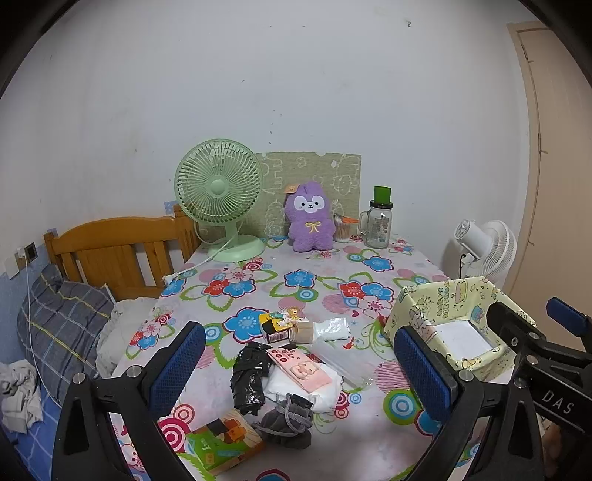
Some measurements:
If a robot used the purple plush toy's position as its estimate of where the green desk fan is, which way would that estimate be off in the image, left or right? right
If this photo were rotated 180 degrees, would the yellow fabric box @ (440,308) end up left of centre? yes
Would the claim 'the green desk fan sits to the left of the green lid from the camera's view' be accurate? yes
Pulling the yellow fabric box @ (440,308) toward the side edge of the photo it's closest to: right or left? right
